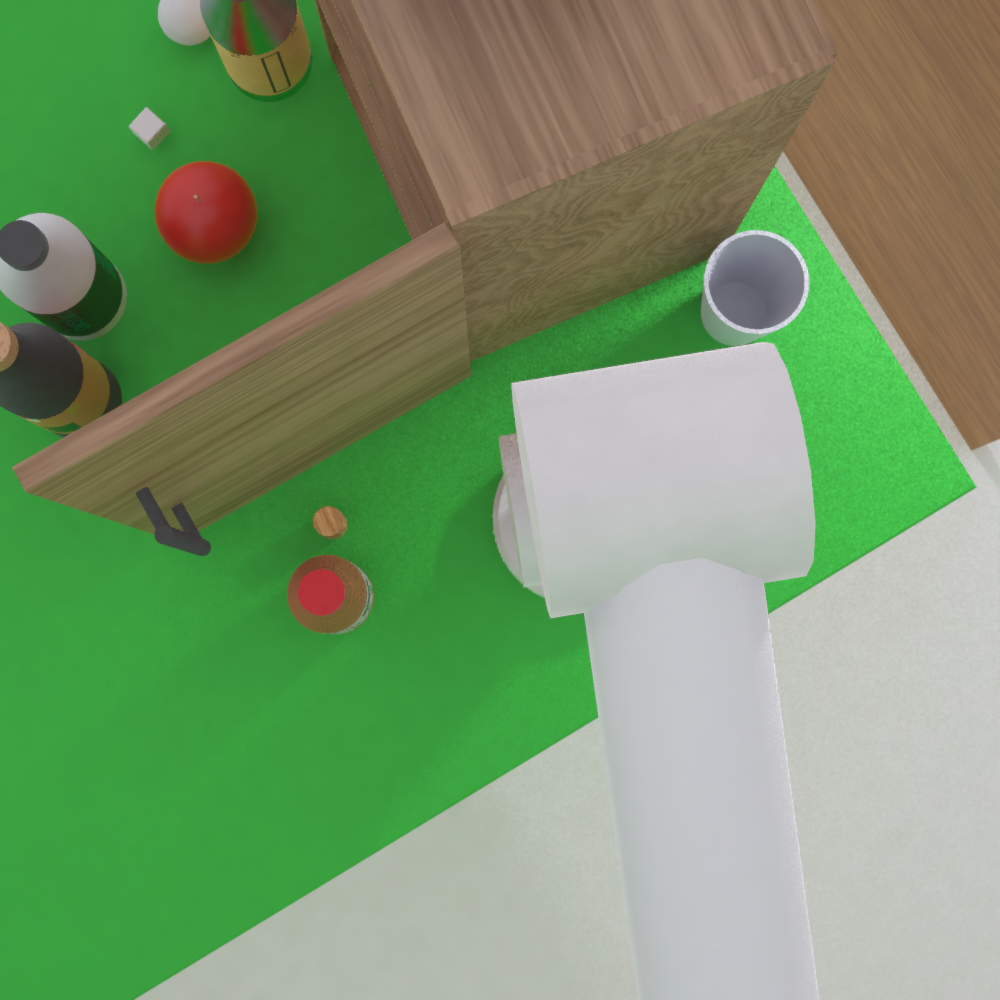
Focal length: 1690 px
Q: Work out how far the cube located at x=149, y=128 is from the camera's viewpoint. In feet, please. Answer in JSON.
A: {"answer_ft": 4.0}
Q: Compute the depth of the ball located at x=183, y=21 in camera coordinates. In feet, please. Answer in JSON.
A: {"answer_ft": 4.0}
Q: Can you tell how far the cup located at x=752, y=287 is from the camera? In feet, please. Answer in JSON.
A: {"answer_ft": 4.0}
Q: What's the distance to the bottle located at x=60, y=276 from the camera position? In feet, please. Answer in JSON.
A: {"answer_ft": 3.6}
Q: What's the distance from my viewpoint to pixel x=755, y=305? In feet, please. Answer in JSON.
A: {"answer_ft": 4.0}
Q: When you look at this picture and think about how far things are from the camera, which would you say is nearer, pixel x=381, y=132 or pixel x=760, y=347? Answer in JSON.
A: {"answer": "pixel x=760, y=347"}
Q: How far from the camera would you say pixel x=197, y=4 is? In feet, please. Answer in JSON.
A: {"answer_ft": 4.0}
